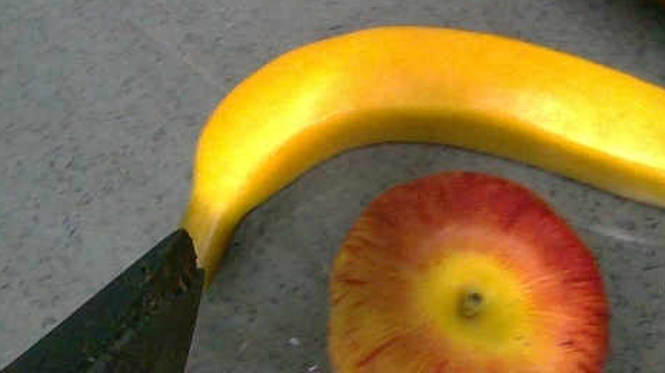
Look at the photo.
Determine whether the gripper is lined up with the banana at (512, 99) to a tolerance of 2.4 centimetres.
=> nope
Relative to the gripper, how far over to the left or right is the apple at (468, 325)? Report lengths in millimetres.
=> right 12 millimetres
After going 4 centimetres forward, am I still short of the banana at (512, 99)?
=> yep
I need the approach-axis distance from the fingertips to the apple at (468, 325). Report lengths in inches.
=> 0.3 inches
